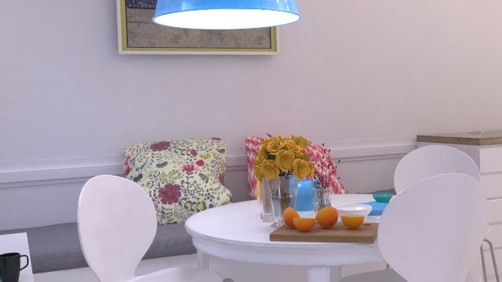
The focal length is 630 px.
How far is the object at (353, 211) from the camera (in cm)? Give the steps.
Edges: (335, 208), (371, 209)
True span: about 13.7 cm
Span in pixels = sqrt((371 - 335)^2 + (209 - 208)^2) = 36 px
Distance from the camera = focal length * true span / span in pixels = 630 * 13.7 / 36 = 239.8 cm
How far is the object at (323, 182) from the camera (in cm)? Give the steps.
Edges: (312, 143), (320, 210)
True span: about 27.4 cm
Span in pixels = sqrt((320 - 312)^2 + (210 - 143)^2) = 67 px
Distance from the camera = focal length * true span / span in pixels = 630 * 27.4 / 67 = 257.6 cm
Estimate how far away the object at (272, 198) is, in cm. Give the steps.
Edges: (278, 177), (278, 226)
True span: about 19.3 cm
Span in pixels = 226 - 177 = 49 px
Distance from the camera = focal length * true span / span in pixels = 630 * 19.3 / 49 = 248.1 cm
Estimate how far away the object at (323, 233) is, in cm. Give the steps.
Edges: (272, 231), (377, 233)
True span: about 35.7 cm
Span in pixels = sqrt((377 - 272)^2 + (233 - 231)^2) = 105 px
Distance from the camera = focal length * true span / span in pixels = 630 * 35.7 / 105 = 214.2 cm
